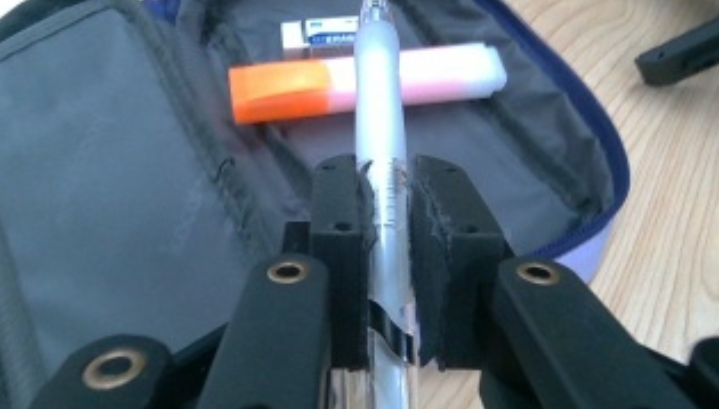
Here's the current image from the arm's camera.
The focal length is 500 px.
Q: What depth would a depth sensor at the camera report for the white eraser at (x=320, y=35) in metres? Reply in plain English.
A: Relative to the camera, the white eraser at (x=320, y=35) sits at a depth of 0.24 m.
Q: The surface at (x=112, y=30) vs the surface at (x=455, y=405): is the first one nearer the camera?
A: No
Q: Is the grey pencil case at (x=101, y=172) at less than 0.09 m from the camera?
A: No
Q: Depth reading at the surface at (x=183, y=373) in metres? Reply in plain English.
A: The scene depth at the surface at (x=183, y=373) is 0.06 m.
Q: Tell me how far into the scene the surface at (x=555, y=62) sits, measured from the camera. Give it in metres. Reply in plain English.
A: The distance from the camera to the surface at (x=555, y=62) is 0.23 m.
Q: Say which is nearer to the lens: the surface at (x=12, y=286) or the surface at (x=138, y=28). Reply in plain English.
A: Looking at the surface at (x=12, y=286) and the surface at (x=138, y=28), the camera sits closer to the surface at (x=12, y=286).
